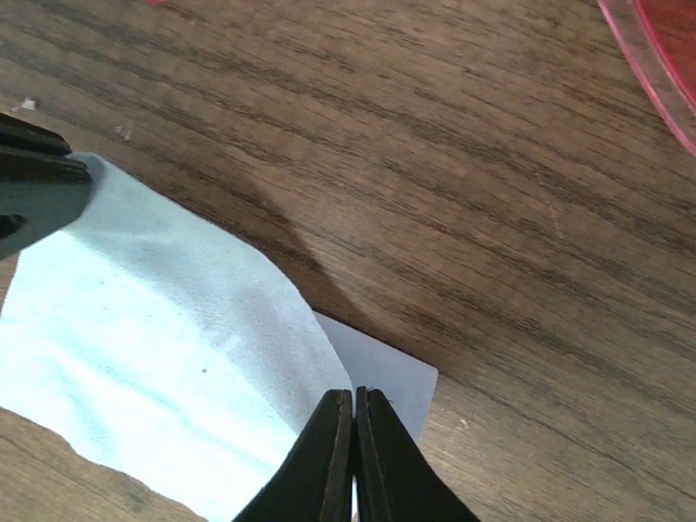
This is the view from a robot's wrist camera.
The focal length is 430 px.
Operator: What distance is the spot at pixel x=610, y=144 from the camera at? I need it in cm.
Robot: ~10.8 cm
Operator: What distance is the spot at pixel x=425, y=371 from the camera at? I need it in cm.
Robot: ~12.2 cm
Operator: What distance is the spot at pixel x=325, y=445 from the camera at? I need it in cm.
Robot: ~6.8 cm
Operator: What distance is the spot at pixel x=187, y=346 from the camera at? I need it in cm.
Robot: ~12.8 cm
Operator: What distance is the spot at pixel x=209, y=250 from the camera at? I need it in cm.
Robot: ~12.0 cm
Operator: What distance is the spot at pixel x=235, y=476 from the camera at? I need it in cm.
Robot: ~13.6 cm
